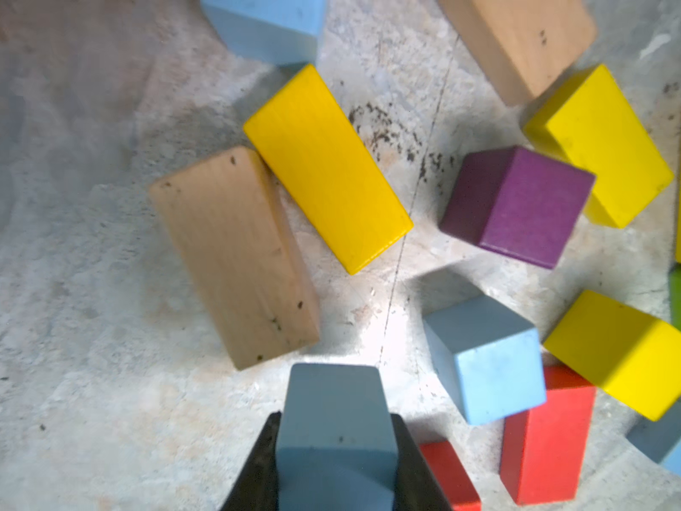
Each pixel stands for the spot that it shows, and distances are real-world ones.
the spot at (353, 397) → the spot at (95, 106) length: 126 mm
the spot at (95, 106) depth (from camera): 97 mm
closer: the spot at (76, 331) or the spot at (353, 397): The spot at (353, 397)
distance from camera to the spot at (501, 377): 102 mm
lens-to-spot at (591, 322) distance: 121 mm
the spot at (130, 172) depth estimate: 103 mm
